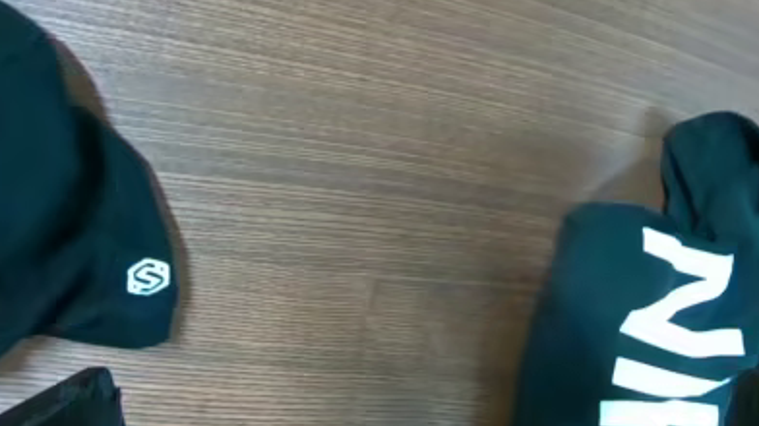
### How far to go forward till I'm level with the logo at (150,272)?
approximately 16.7 centimeters

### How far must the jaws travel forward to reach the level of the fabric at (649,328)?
approximately 19.9 centimeters

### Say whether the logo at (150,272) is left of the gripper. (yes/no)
yes

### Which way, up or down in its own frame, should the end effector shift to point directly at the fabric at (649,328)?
down

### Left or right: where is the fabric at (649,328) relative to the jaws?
right

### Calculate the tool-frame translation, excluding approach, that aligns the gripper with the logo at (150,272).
left by 12.7 centimeters, down by 9.2 centimeters

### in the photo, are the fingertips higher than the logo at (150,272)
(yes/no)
no

